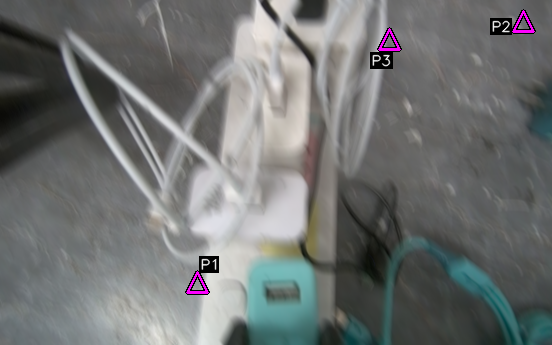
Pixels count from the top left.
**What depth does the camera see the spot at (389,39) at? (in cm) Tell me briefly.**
The spot at (389,39) sits about 23 cm away.

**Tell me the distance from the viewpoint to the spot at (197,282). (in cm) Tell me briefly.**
18 cm from the camera.

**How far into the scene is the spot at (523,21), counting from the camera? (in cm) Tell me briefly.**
23 cm or so.

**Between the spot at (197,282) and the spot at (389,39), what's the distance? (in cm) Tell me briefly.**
That's roughly 24 cm.

